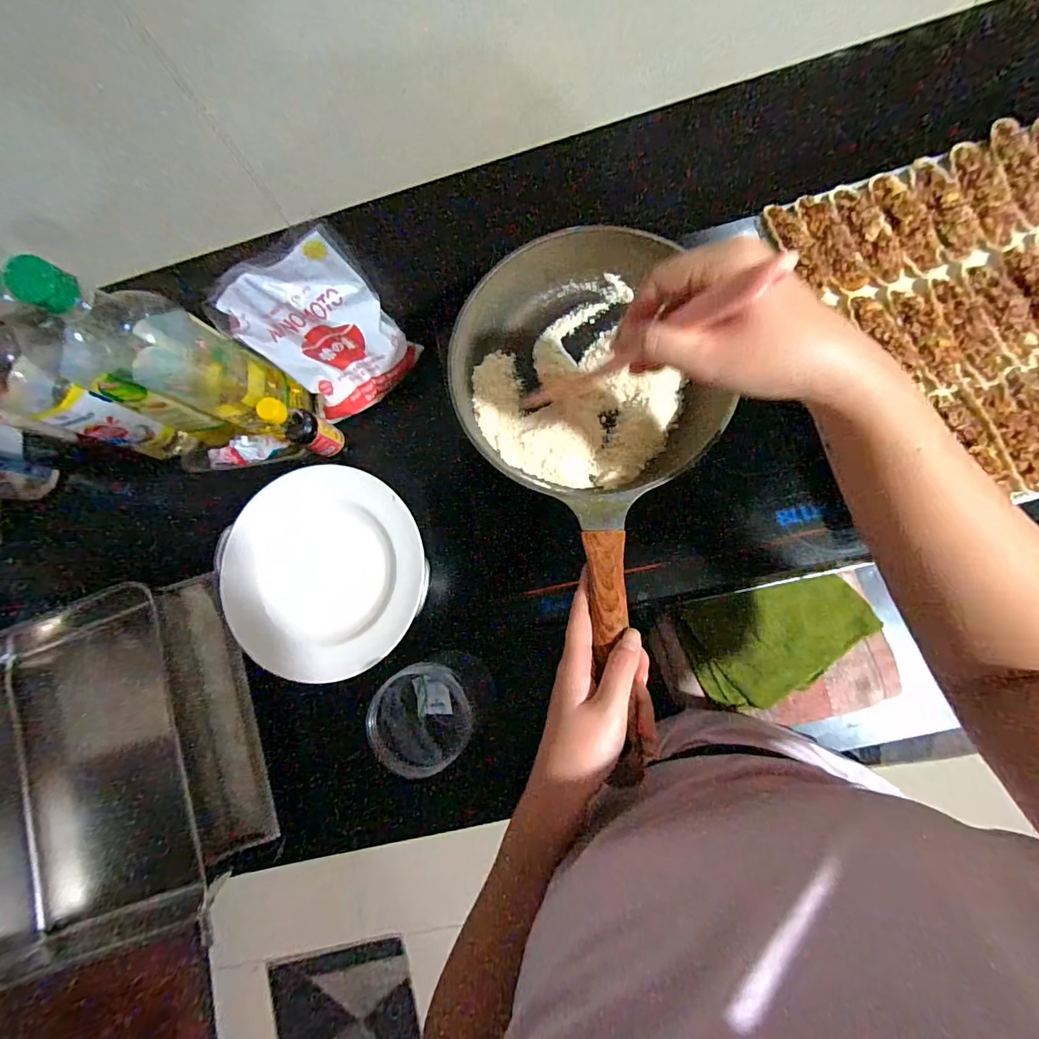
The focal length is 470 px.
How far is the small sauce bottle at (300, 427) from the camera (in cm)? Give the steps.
Edges: (255, 410), (345, 445)
Actual span ≈ 10.8 cm
Apparent span = √((345 - 255)² + (445 - 410)²) = 97 px
Distance from the camera = focal length · actual span / apparent span = 470 · 10.8 / 97 = 52.3 cm
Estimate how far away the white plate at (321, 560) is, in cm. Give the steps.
Edges: (321, 465), (321, 684)
Actual span ≈ 22.7 cm
Apparent span = 684 - 465 = 219 px
Distance from the camera = focal length · actual span / apparent span = 470 · 22.7 / 219 = 48.7 cm
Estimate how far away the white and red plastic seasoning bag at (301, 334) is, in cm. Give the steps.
Edges: (249, 259), (366, 409)
Actual span ≈ 21.6 cm
Apparent span = √((366 - 249)² + (409 - 259)²) = 190 px
Distance from the camera = focal length · actual span / apparent span = 470 · 21.6 / 190 = 53.4 cm
